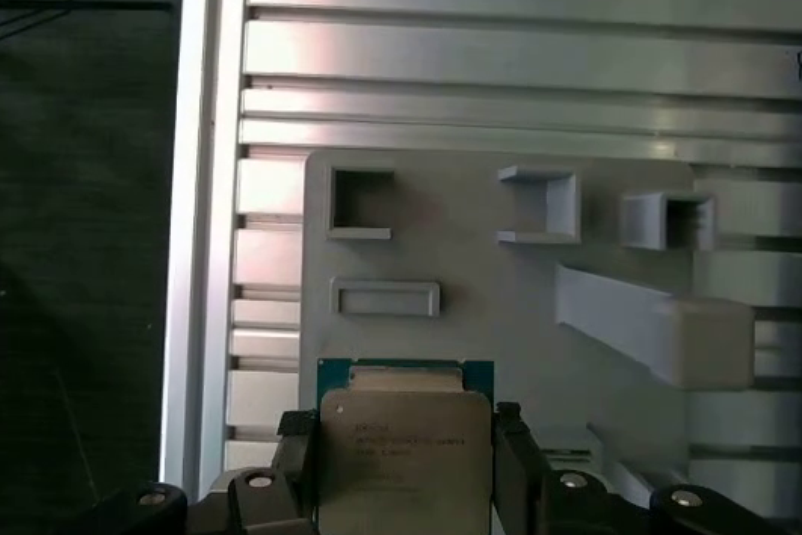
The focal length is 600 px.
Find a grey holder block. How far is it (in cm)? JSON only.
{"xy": [694, 342], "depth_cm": 19.3}
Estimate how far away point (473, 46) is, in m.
0.343
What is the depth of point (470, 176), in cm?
33.5
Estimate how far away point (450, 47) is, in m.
0.343
